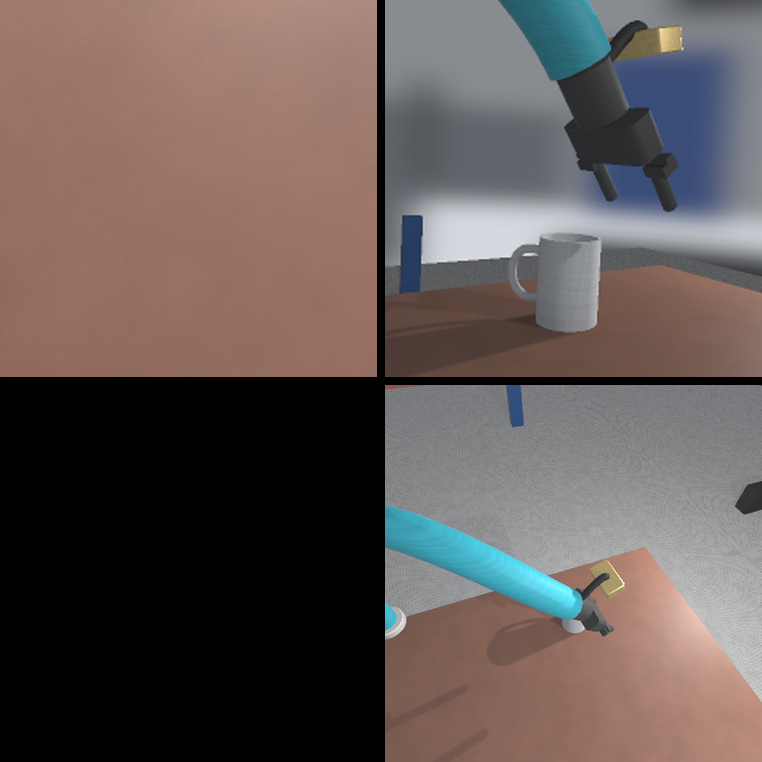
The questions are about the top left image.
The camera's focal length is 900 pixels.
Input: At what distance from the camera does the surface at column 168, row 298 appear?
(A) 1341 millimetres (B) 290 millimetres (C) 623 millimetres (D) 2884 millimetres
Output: (B)
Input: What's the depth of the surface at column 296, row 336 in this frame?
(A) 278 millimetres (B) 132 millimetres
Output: (A)
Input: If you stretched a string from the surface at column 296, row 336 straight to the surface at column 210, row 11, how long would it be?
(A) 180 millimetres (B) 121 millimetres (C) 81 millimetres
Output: (B)
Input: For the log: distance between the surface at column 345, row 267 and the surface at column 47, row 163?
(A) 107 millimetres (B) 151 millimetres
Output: (A)
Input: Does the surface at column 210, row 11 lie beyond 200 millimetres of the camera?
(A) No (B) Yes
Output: (B)
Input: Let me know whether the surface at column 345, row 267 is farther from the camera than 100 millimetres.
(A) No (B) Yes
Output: (B)
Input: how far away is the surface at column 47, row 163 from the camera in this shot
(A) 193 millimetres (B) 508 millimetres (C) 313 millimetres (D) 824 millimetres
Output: (C)
